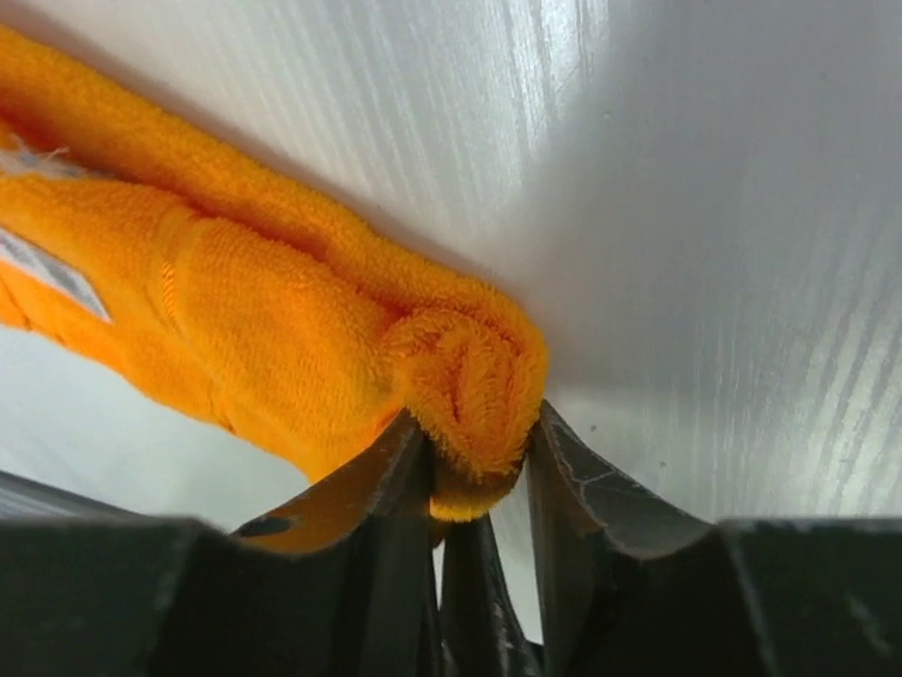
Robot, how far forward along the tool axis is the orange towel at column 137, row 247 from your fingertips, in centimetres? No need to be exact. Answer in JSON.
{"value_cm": 2}
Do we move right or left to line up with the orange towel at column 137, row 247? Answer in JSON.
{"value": "left"}
